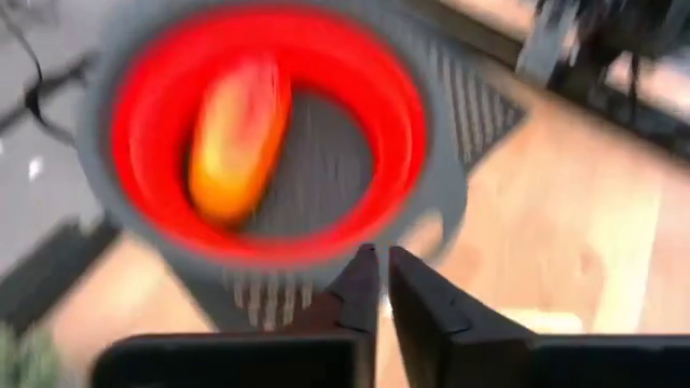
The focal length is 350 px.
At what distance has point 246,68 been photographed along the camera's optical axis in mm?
255

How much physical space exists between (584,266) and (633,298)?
0.06 metres

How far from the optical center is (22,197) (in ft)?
4.02

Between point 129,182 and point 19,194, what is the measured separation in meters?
1.49

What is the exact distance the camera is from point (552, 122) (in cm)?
50.4

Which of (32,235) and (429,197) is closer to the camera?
(429,197)

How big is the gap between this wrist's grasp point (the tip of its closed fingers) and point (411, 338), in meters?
0.03

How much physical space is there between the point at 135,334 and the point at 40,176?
132.9 cm

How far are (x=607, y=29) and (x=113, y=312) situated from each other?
0.64 meters

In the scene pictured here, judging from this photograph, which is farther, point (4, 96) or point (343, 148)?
point (4, 96)

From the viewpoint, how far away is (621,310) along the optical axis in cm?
39.9

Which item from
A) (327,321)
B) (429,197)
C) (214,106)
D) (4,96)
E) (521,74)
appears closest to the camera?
(327,321)

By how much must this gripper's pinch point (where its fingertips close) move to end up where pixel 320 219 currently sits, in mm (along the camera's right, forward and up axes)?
(-29, 140, 4)

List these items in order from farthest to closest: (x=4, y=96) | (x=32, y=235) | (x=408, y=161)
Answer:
(x=4, y=96) > (x=32, y=235) > (x=408, y=161)

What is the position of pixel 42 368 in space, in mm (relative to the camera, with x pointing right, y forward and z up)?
(-211, 238, -118)

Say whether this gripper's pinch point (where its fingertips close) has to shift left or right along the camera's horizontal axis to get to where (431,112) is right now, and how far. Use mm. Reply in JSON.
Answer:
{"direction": "right", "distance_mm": 40}

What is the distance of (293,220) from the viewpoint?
24.8 centimetres

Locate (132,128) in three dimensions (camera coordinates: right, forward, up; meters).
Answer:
(-0.124, 0.199, 0.040)

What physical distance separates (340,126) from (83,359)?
0.32 m

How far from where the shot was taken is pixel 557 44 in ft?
1.77

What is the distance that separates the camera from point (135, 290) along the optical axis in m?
0.35

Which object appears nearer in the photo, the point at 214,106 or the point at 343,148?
the point at 214,106

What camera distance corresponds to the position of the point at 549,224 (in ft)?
1.43

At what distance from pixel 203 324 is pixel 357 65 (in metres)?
0.28

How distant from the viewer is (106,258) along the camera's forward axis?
357 mm

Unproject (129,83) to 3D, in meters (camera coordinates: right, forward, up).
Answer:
(-0.128, 0.204, 0.067)

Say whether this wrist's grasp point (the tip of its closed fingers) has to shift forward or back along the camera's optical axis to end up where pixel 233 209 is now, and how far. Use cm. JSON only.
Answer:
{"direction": "forward", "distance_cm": 12.3}
